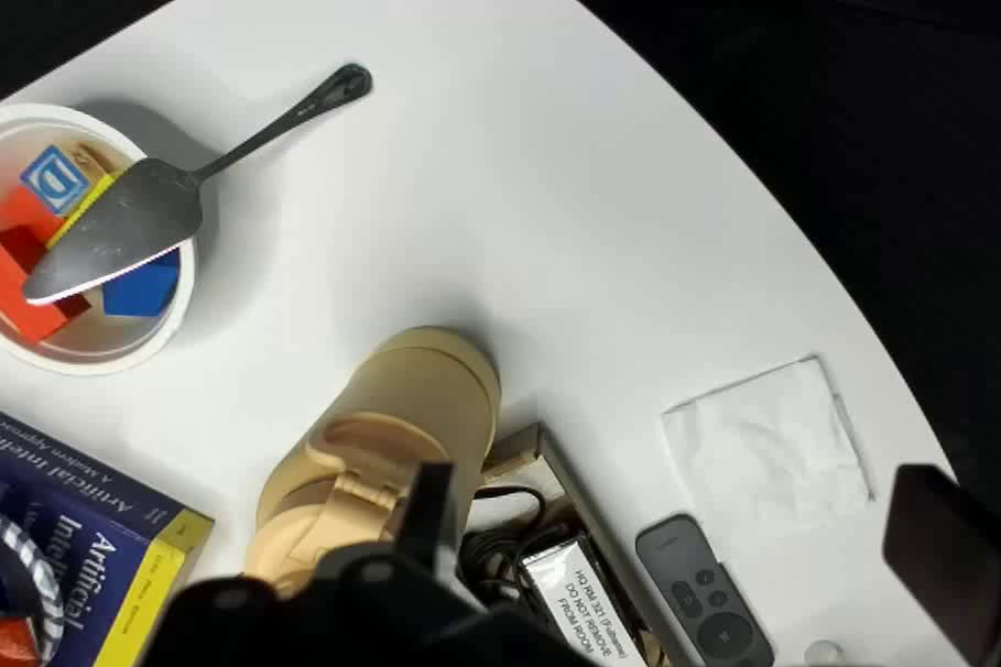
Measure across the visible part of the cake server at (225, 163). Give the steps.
Physical size ≈ 22.4 cm
Endpoints: (24, 283), (371, 76)
Size in pixels = sqrt((371 - 24)^2 + (283 - 76)^2) = 404 px
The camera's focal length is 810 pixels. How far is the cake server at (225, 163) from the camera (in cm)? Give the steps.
Depth = focal length * physical size / size in pixels = 810 * 22.4 / 404 = 44.9 cm
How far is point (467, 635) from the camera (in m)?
0.094
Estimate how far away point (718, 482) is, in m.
0.535
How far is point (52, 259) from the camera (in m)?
0.440
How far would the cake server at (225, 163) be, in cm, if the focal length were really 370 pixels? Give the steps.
Depth = focal length * physical size / size in pixels = 370 * 22.4 / 404 = 20.5 cm
